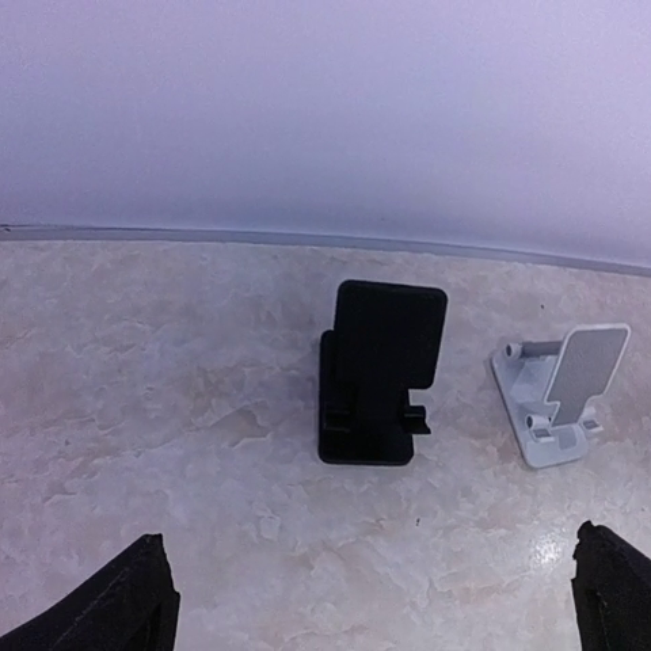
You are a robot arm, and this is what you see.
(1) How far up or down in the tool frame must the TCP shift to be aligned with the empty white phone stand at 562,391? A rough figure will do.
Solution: down 4 in
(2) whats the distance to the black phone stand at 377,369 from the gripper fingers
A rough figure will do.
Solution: 8 in
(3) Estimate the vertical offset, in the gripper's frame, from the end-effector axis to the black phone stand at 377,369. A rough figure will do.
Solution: down 3 in
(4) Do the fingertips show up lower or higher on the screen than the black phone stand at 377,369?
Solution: lower
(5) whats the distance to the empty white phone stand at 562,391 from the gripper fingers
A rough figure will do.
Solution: 11 in
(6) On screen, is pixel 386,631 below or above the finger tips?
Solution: below
